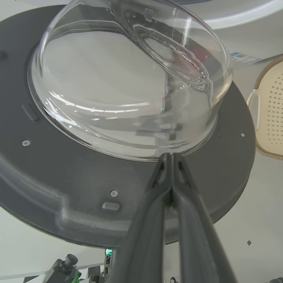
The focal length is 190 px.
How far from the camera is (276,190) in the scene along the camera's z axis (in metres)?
0.500

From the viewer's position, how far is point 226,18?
1.280 feet

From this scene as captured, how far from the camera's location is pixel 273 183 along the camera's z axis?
1.682ft

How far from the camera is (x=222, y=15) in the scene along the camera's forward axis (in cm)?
39.0

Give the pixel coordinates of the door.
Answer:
(31, 172)

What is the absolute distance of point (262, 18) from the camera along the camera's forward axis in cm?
34.8

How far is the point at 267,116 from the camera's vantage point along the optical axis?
1.363 feet

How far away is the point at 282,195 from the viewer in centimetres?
47.8

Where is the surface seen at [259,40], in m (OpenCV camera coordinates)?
(0.265, -0.229, 0.421)

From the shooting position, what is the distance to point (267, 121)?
16.32 inches
